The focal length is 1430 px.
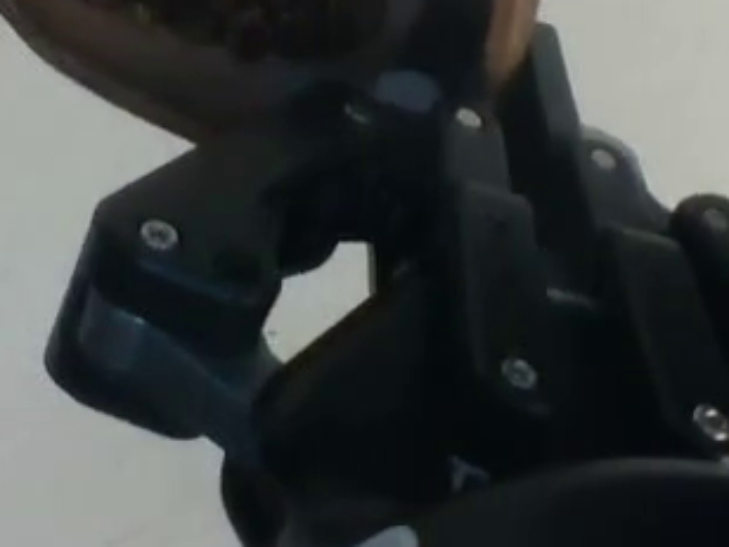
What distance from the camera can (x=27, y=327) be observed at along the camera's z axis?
49.0cm

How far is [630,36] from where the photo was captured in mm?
531

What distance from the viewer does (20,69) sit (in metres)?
0.417

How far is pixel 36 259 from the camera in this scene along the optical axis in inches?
18.53

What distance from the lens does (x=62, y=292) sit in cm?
48.6

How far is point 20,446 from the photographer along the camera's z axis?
0.531 m

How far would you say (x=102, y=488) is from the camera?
1.871 ft

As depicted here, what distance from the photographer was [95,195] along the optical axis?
46.3cm

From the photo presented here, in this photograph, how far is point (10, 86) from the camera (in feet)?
1.377

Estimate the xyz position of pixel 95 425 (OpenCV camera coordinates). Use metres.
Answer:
(-0.102, 0.058, 0.542)
